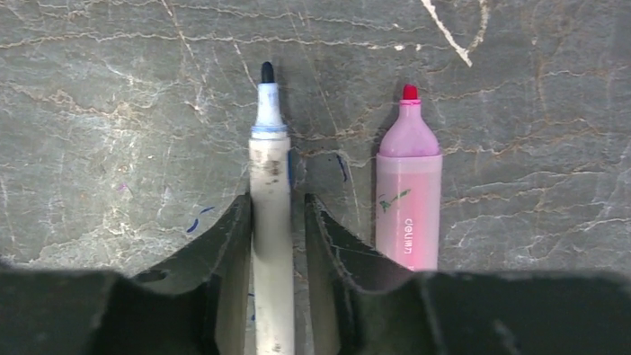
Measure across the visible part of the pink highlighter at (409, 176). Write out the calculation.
True size: about 2.3 cm
Endpoints: (376, 175), (440, 178)
Apparent size = sqrt((440 - 376)^2 + (178 - 175)^2) = 64 px
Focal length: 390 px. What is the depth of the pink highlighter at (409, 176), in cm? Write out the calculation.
Distance = focal length * true size / apparent size = 390 * 2.3 / 64 = 14.0 cm
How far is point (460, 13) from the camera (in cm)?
14.1
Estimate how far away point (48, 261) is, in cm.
15.7
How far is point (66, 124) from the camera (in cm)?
14.6
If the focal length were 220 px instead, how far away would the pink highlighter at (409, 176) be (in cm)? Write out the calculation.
Distance = focal length * true size / apparent size = 220 * 2.3 / 64 = 7.9 cm
